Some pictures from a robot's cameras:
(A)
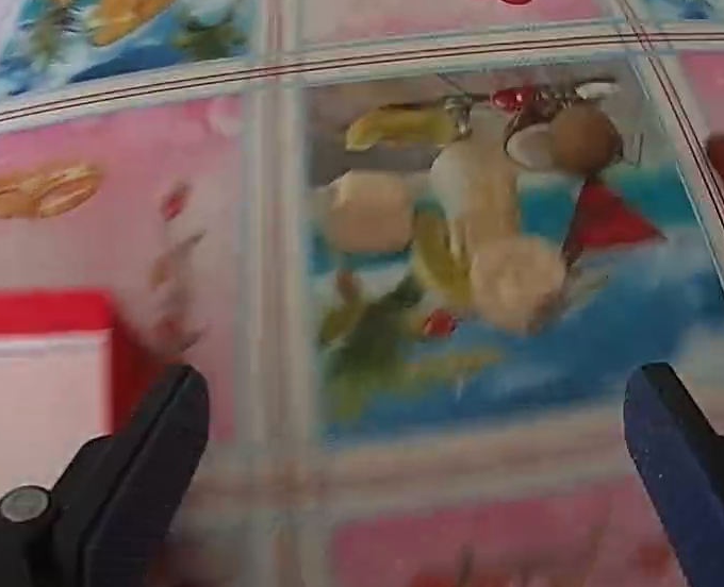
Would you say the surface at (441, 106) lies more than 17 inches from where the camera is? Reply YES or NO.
NO

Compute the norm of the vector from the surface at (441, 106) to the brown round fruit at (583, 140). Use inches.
2.0

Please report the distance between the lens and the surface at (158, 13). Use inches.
10.1

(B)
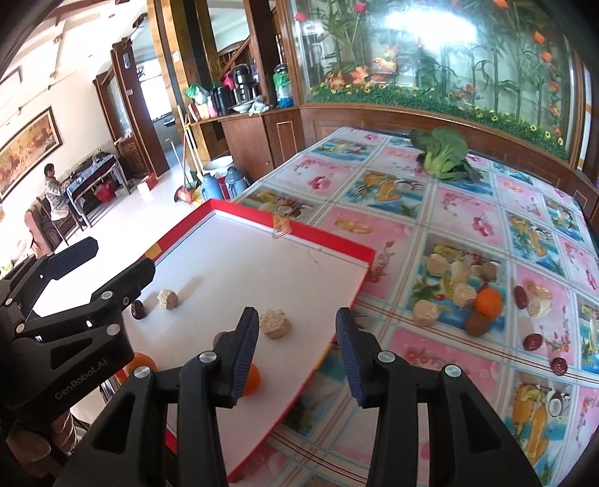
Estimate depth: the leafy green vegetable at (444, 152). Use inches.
13.1

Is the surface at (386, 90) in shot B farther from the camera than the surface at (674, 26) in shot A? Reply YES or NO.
YES

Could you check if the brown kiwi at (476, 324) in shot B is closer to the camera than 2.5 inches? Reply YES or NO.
NO

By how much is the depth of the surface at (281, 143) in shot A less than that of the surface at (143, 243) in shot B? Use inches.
58.5

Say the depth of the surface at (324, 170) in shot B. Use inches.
17.0

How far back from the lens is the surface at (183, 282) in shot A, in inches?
7.6

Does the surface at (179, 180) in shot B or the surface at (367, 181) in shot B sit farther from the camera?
surface at (179, 180) in shot B

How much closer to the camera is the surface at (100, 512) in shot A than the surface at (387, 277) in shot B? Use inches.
6.2

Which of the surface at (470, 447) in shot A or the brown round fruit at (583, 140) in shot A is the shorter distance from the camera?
surface at (470, 447) in shot A

